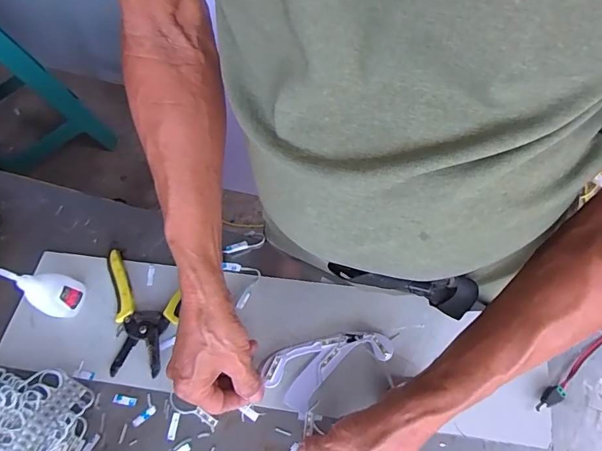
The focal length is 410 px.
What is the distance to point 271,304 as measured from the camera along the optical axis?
0.483 m

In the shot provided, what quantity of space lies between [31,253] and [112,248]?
10.0 centimetres

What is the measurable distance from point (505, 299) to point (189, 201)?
28.0 centimetres

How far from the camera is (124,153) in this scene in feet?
5.624

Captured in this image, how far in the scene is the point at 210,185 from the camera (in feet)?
1.282

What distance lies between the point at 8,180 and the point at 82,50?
4.429 feet

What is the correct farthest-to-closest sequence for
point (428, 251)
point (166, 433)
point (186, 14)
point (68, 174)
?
1. point (68, 174)
2. point (166, 433)
3. point (186, 14)
4. point (428, 251)

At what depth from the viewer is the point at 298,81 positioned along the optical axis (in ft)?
0.804

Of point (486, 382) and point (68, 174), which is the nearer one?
point (486, 382)

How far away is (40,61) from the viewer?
62.12 inches

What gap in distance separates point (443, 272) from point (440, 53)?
0.512 ft

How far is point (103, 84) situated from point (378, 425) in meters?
1.862

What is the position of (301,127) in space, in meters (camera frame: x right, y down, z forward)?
(0.002, -0.066, 0.275)

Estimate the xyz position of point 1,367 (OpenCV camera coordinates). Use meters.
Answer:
(-0.325, 0.155, 0.501)

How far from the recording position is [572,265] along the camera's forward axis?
0.278 m

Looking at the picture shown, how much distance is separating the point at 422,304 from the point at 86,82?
1723 millimetres

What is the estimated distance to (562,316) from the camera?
27.2cm

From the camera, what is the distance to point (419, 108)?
9.41 inches

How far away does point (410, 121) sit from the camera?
9.61 inches

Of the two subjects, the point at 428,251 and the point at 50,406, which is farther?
the point at 50,406

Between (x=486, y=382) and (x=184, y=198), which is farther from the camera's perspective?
(x=184, y=198)

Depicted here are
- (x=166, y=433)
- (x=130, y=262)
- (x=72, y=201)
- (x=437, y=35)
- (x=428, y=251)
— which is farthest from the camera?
(x=72, y=201)

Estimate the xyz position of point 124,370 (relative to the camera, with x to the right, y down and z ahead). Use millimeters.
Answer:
(-188, 158, 480)
